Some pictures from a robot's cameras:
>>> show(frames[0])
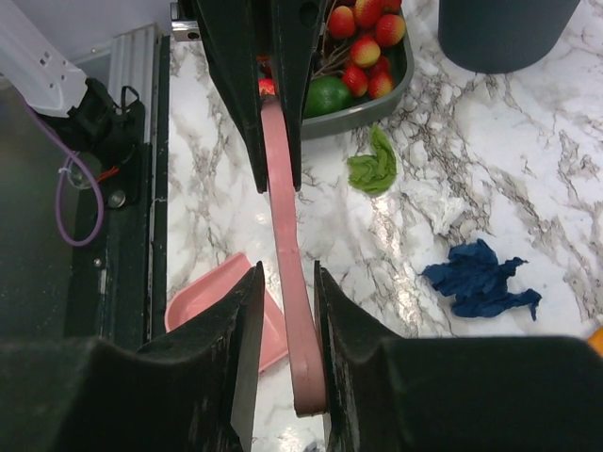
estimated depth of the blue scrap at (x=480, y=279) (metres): 0.39
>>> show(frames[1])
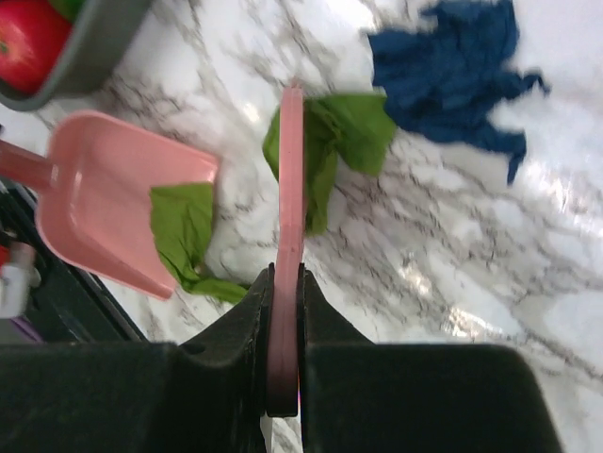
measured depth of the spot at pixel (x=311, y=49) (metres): 0.26
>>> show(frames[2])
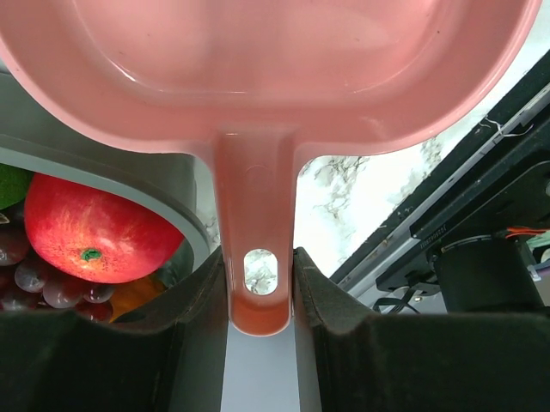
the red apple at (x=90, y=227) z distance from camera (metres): 0.14
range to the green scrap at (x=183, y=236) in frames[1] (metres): 0.32
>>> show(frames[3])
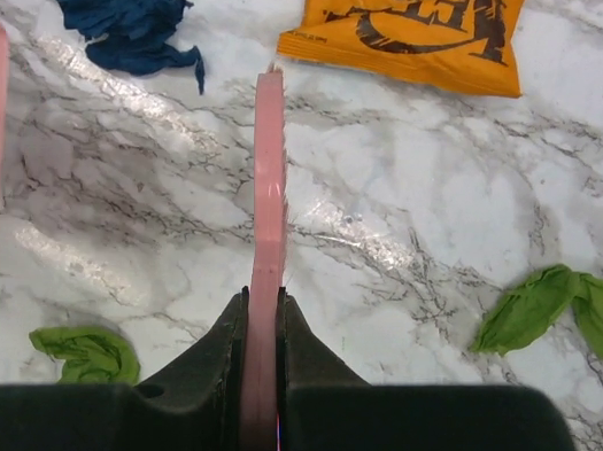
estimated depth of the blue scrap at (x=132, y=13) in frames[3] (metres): 0.32
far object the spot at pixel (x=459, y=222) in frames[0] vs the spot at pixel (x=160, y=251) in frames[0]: spot at pixel (x=160, y=251) in frames[0]
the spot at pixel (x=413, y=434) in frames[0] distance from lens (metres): 0.03
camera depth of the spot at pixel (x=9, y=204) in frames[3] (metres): 0.34
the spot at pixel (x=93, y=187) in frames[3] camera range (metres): 0.34
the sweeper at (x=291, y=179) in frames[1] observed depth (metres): 0.15
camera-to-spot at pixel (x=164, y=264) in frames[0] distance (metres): 0.52
